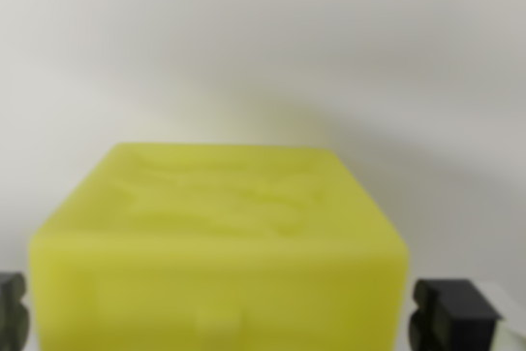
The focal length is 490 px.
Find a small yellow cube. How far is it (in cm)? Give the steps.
Location: (200, 267)
Edge pixels: (31, 267), (405, 267)
Size in the image = 405 - 31 = 374 px
Physical size ≈ 5.7 cm
Depth = focal length · physical size / size in the image = 490 · 5.7 / 374 = 7.5 cm
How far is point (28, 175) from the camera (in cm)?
12.2
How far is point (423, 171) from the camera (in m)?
0.12
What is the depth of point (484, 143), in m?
0.12
